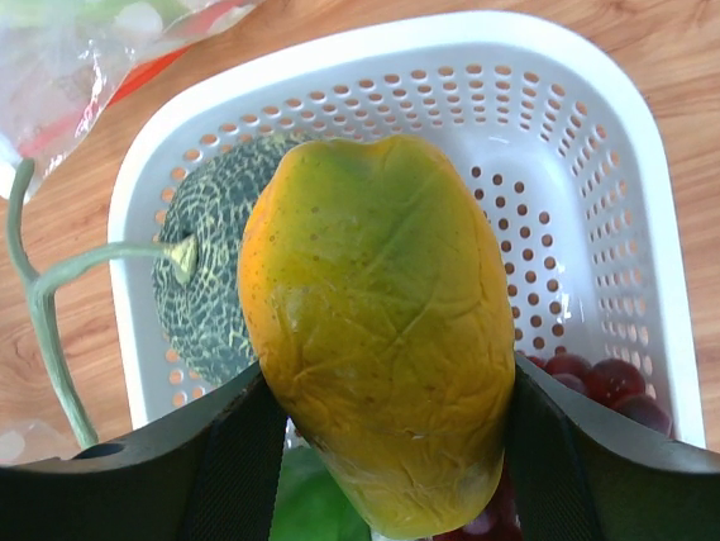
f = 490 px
<question>how far the bumpy grey-green ball at [209, 297] from the yellow fruit at [380, 284]</question>
<answer>10.3 cm</answer>
<question>With the gripper opened to 8.8 cm, will the yellow fruit at [380, 284] fit between the fingers? Yes or no?</question>
<answer>yes</answer>
<question>Which of the white basket at [595, 221] and the bumpy grey-green ball at [209, 297] is at the front, depth-wise?</question>
<answer>the bumpy grey-green ball</answer>
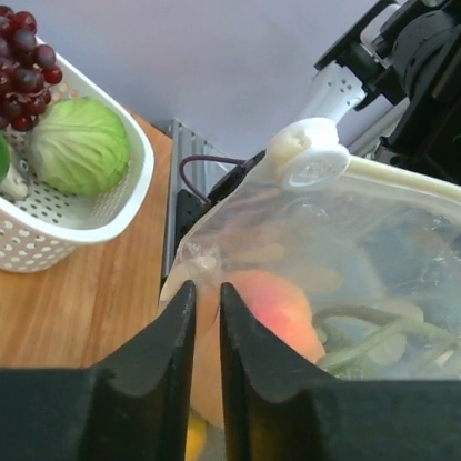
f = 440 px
<question>how far the white basket at [69, 234] from the bag at [381, 267]</question>
<answer>22.1 cm</answer>
<question>With the gripper opened to 5 cm, will the pale cabbage at [80, 146] fit between the fingers? Yes or no?</question>
<answer>no</answer>
<question>Which of the white basket at [69, 234] and the pale cabbage at [80, 146] is at the front, depth-wise?</question>
<answer>the white basket</answer>
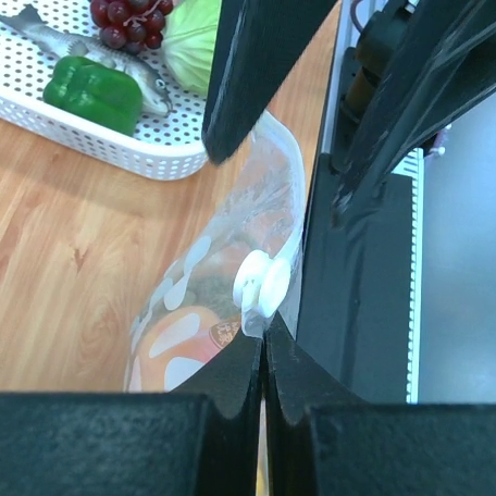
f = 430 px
<question>how far the white zip slider at [261, 285] from the green pepper at [91, 93]</question>
<answer>31.4 cm</answer>
<question>With the gripper opened to 2.5 cm, will the green pepper at [91, 93] fit between the fingers? Yes or no?</question>
<answer>no</answer>
<question>Which of the white zip slider at [261, 285] and the green pepper at [91, 93] is at the front, depth-wise?</question>
<answer>the white zip slider</answer>
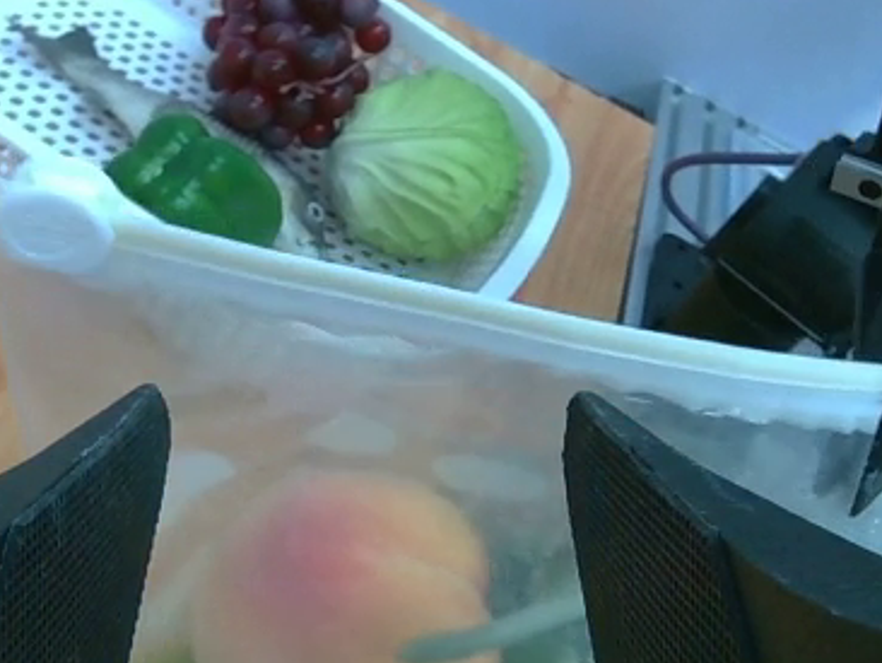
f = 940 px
<question>how far the glossy green pepper at [198, 177] from the pale cabbage at [422, 167]</question>
<answer>12.3 cm</answer>
<question>Which of the glossy green pepper at [198, 177] and the pale cabbage at [422, 167] is at the front, depth-wise?</question>
<answer>the glossy green pepper</answer>
